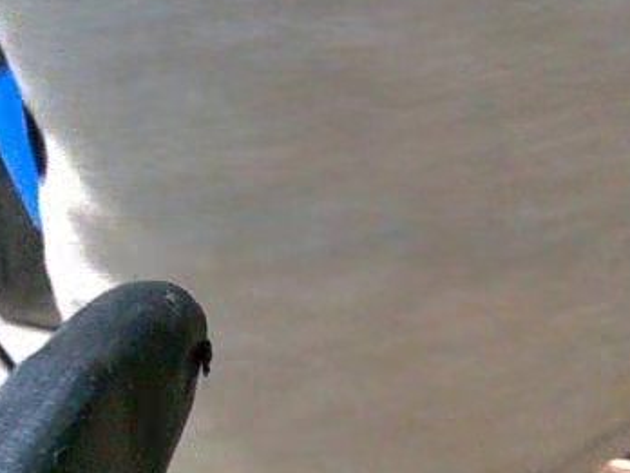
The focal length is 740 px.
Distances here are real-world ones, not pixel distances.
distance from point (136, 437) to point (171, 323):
1.6 cm
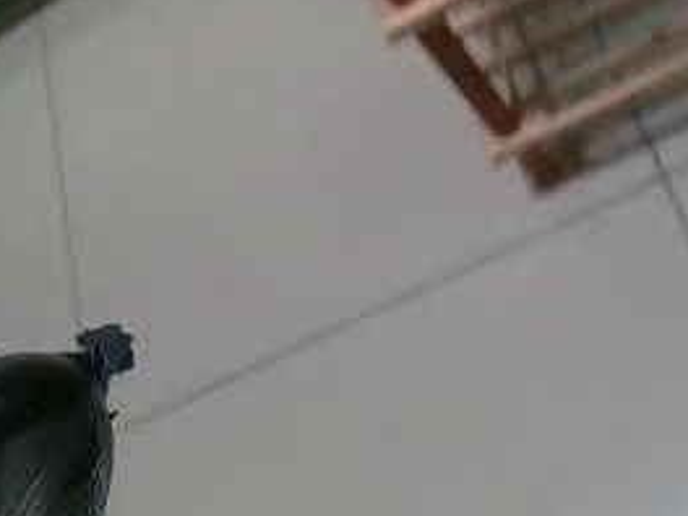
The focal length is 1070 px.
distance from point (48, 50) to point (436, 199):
53.5 cm
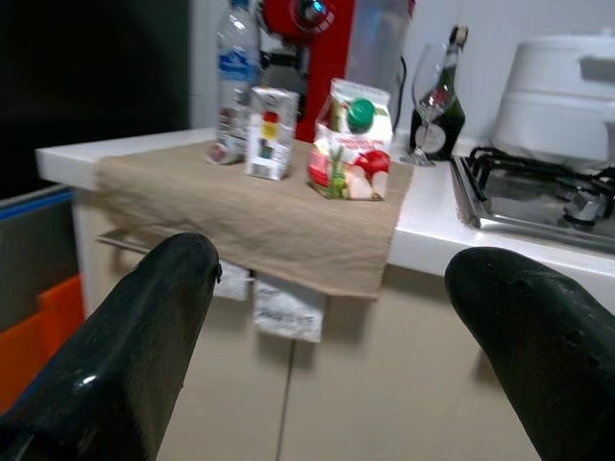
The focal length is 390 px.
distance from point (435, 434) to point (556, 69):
50.5 cm
